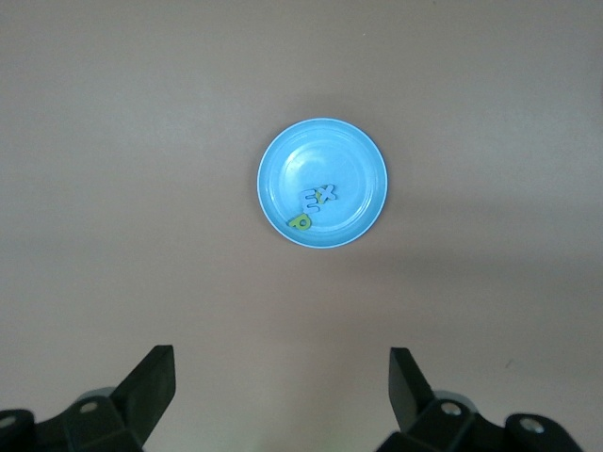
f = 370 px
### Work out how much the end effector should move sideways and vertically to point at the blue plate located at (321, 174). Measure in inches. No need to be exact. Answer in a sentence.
I'd say 1 inch to the right and 4 inches up.

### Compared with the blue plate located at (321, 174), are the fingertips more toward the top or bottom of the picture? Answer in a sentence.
The fingertips are nearer the bottom of the picture than the blue plate located at (321, 174).

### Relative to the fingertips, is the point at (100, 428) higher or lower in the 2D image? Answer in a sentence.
In the 2D image, the point at (100, 428) appears lower than the fingertips.

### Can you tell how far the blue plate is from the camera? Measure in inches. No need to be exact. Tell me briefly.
23 inches, roughly.

